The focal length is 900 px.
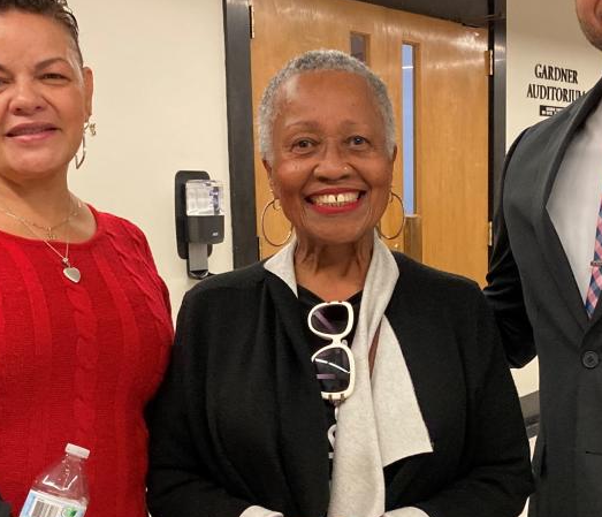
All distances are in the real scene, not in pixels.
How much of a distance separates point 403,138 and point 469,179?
635 millimetres

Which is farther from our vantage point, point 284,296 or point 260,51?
point 260,51

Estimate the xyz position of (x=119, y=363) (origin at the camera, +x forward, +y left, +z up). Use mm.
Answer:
(1358, 274, -158)

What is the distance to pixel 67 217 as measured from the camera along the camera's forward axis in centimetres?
144

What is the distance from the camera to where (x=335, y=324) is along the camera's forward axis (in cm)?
145

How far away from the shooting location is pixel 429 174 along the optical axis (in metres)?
5.26

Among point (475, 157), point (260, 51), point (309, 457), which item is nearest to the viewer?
point (309, 457)

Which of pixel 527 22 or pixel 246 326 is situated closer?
pixel 246 326

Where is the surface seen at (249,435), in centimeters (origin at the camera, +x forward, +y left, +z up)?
(135, 8, -27)

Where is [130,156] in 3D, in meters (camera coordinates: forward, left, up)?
(3.53, 0.66, 0.39)

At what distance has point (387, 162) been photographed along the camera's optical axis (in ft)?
4.89

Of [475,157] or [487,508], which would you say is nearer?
[487,508]

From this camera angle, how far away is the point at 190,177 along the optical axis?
3.70 metres

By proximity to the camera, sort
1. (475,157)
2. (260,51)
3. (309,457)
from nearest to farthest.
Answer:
(309,457) → (260,51) → (475,157)

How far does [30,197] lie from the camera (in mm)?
1392

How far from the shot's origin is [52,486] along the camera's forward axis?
125 centimetres

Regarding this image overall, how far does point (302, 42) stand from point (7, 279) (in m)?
3.22

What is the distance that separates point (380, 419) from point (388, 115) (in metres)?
0.51

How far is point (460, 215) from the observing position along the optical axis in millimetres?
5509

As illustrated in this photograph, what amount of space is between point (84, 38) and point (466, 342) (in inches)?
93.2

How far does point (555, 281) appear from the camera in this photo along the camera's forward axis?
146cm

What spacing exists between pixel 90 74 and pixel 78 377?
520 mm

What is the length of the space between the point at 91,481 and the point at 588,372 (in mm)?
777
